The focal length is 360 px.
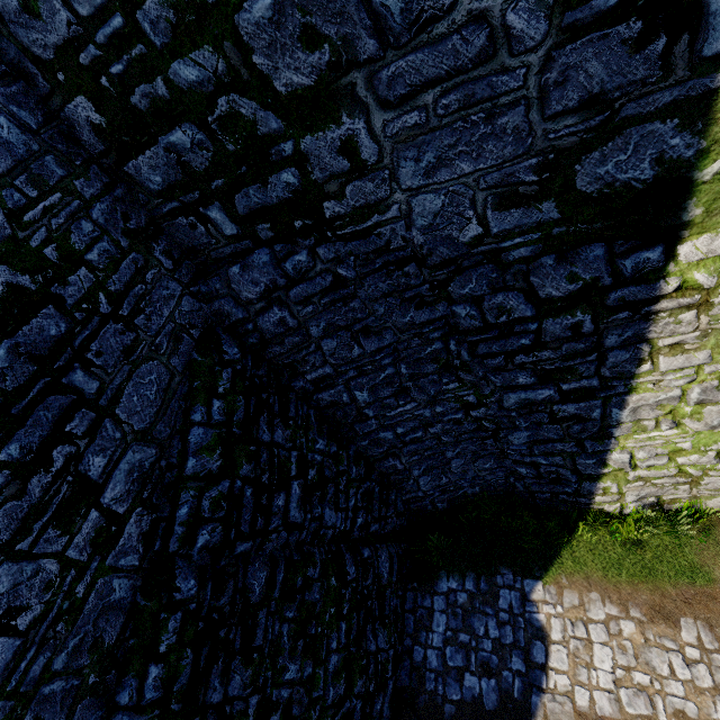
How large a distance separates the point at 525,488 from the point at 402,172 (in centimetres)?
668

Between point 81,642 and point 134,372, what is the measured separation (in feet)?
9.33

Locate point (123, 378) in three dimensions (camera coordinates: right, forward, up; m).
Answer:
(-2.86, 4.35, -0.22)

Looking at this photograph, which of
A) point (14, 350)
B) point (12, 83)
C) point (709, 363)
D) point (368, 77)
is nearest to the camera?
point (368, 77)

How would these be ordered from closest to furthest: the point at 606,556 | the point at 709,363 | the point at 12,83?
the point at 12,83, the point at 709,363, the point at 606,556

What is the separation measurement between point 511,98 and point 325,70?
167 centimetres

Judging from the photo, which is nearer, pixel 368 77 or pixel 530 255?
pixel 368 77

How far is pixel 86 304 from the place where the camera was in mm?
4086

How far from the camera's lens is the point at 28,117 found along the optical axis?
3.81 meters

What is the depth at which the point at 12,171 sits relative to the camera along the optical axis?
3.64 meters

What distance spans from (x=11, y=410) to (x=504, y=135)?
534cm

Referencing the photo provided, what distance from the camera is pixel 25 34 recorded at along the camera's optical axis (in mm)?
3451

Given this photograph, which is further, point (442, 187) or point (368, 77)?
point (442, 187)

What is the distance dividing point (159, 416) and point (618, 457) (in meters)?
7.12

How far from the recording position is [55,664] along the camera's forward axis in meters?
3.48

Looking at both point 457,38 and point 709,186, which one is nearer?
point 457,38

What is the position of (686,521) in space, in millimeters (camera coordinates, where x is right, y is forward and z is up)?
(5794, 6383, -2862)

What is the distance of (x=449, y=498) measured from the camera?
816 centimetres

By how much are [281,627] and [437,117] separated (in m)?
6.76

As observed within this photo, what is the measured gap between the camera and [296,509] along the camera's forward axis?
5.70m

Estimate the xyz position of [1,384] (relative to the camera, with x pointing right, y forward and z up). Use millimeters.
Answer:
(-3355, 3371, -226)

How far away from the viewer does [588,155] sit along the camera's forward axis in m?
3.40

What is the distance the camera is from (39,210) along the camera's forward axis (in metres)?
3.80
